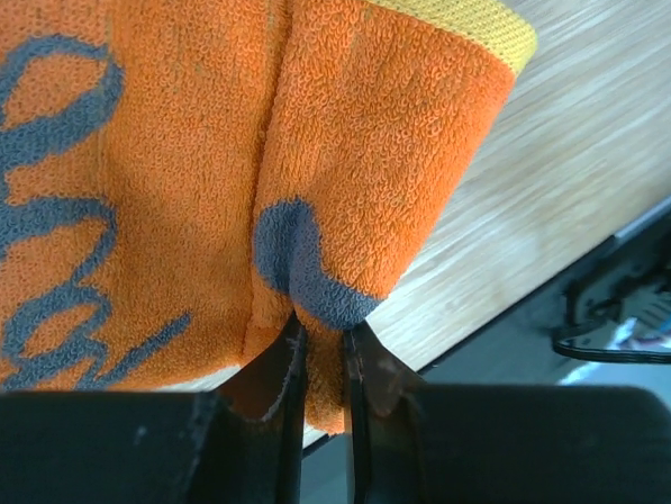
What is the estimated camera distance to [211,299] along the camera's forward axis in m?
0.134

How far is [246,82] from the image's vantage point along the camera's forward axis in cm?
11.1

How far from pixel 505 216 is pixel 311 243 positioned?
4.92 inches

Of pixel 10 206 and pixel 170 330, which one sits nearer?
pixel 10 206

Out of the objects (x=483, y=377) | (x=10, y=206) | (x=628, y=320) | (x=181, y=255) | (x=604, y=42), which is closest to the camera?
(x=10, y=206)

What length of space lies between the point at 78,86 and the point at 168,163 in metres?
0.025

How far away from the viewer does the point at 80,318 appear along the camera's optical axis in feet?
0.386

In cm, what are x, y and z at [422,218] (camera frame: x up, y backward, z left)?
(0.8, -11.3, -2.2)

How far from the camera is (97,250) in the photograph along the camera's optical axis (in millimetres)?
115

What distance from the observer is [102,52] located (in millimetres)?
96

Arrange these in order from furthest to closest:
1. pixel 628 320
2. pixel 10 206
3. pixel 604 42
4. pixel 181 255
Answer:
pixel 628 320
pixel 604 42
pixel 181 255
pixel 10 206

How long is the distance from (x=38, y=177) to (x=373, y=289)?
84 mm

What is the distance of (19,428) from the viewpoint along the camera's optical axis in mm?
32

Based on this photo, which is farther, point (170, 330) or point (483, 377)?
point (483, 377)

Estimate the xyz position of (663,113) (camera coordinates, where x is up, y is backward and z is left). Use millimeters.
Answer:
(71, -225, -169)

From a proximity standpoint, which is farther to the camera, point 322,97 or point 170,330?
point 170,330

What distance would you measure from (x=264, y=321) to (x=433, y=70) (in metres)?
0.084

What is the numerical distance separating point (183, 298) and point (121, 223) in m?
0.028

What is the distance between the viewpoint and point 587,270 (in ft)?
0.862

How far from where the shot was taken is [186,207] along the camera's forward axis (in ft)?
0.390

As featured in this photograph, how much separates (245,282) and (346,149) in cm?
5.4

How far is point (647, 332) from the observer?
0.313 m

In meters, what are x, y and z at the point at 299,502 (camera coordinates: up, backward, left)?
(-0.040, -0.070, 0.006)
